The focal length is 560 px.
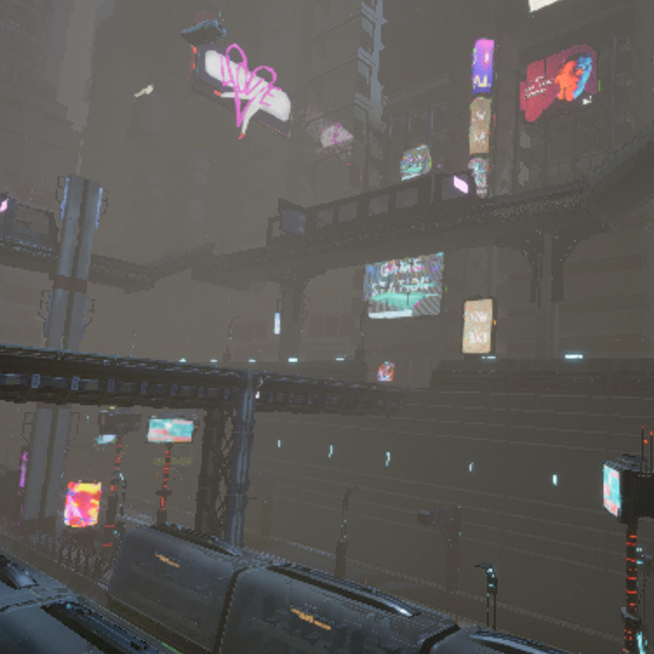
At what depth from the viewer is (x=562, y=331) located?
40551 millimetres

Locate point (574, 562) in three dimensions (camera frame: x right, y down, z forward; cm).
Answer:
(1316, 1252, 2743)

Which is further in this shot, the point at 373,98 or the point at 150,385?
the point at 373,98

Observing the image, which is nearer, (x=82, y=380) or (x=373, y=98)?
(x=82, y=380)

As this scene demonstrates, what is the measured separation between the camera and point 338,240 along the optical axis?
45934mm

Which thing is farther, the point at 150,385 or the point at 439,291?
the point at 439,291

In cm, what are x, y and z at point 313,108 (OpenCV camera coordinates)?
(-112, -2854, 7504)

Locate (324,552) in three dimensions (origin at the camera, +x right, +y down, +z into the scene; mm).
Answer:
(57, 16389, 40581)

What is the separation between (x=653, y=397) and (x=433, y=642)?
18.7m

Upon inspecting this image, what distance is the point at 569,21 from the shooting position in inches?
1785

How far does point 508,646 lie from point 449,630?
2.34 metres

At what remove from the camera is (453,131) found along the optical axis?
5439 cm

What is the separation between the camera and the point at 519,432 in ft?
101

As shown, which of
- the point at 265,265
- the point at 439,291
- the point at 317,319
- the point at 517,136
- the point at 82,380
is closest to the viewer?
the point at 82,380

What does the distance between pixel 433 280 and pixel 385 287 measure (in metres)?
5.89

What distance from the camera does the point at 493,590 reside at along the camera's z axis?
59.2 ft

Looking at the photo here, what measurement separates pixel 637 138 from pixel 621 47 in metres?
18.1

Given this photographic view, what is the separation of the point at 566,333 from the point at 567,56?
21.9 m

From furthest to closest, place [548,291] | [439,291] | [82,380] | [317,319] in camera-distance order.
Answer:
[317,319]
[439,291]
[548,291]
[82,380]

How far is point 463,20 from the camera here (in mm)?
52646

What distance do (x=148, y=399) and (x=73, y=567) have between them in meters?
16.8

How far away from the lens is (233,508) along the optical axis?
2797cm

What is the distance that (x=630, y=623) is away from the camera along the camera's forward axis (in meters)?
14.7
